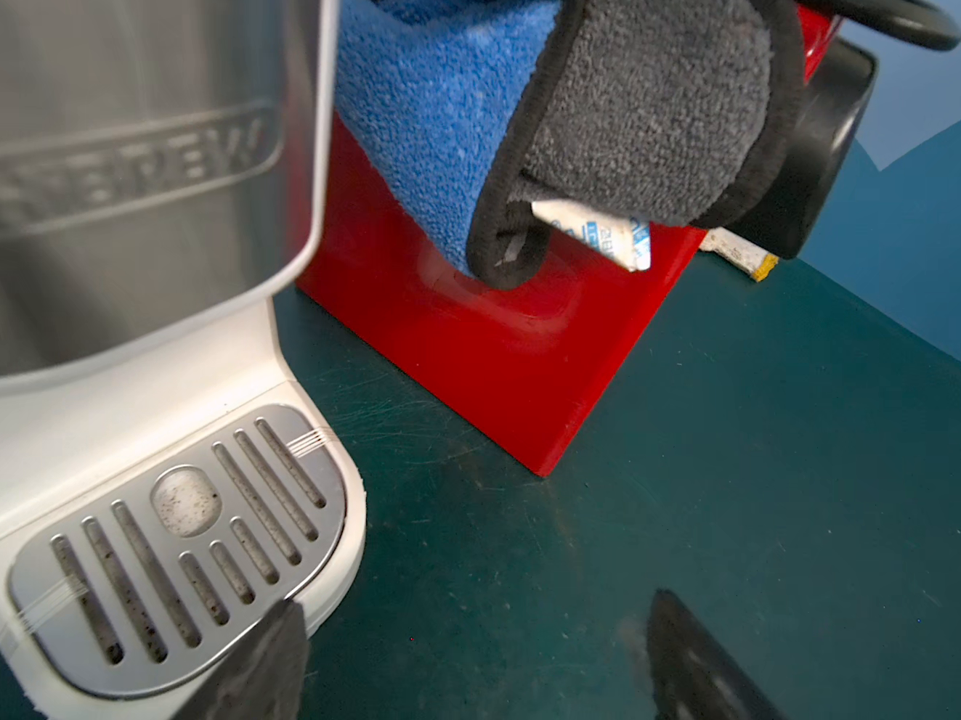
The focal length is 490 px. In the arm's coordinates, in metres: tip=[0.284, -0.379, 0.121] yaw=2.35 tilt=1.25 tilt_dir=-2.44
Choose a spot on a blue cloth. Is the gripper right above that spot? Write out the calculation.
Blue cloth: pixel (436, 100)
Where the gripper would land: (409, 674)
Offset right in the image ≈ -0.021 m (as if seen from straight overhead; perspective puts the point's pixel right of the landing spot)
Offset up in the image ≈ 0.088 m
Image right, in the arm's axes = (cos(yaw), sin(yaw)) = (cos(2.35), sin(2.35)) = (-0.703, 0.711)
Image up, in the arm's axes = (-sin(yaw), cos(yaw)) = (-0.711, -0.703)
Move = offset right × image right + offset up × image up = -0.021 × (-0.703, 0.711) + 0.088 × (-0.711, -0.703) = (-0.048, -0.077) m
New position = tip + move = (0.284, -0.379) + (-0.048, -0.077) = (0.236, -0.456) m
Distance to move = √((-0.048)² + (-0.077)²) = 0.091 m
Lined up (within 0.02 m)? 0.091 ≥ 0.02, so no
